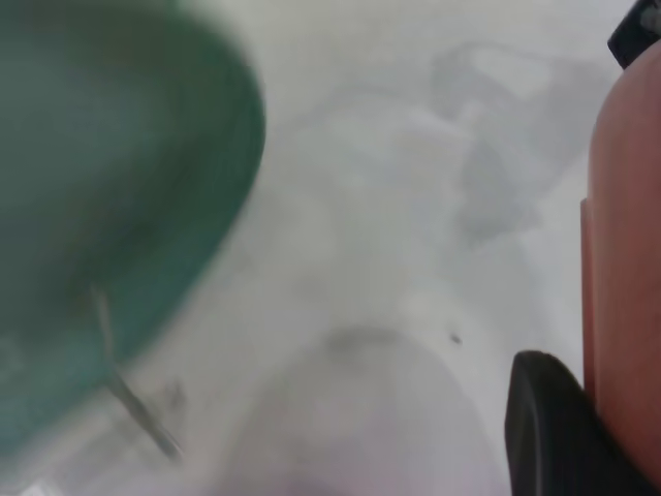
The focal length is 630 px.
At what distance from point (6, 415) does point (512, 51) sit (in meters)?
0.462

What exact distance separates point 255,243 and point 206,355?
71mm

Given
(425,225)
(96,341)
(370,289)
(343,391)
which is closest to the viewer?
(96,341)

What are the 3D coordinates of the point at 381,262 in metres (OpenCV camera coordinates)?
(0.026, 0.004, 0.372)

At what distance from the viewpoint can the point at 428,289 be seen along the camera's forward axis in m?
0.375

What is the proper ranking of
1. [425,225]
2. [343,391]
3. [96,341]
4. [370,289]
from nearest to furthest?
1. [96,341]
2. [343,391]
3. [370,289]
4. [425,225]

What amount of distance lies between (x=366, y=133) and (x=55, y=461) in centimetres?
26.6

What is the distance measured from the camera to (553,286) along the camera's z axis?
0.414m

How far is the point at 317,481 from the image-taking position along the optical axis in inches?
11.64

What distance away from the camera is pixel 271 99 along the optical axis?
0.402 meters

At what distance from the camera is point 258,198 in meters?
0.361

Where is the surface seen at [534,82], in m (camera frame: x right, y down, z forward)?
(0.162, -0.143, 0.525)

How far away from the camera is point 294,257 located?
1.153 feet

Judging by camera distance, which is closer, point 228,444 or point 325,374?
point 228,444

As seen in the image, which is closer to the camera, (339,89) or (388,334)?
(388,334)

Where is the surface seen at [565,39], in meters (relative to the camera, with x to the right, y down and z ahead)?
(0.206, -0.195, 0.577)

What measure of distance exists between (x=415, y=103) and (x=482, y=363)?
0.641 feet

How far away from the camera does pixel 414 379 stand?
1.119ft

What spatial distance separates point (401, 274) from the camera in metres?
0.373

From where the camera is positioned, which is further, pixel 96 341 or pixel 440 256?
pixel 440 256

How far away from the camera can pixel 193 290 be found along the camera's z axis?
0.319m

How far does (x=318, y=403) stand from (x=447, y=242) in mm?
142

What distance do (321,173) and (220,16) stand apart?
0.130 metres
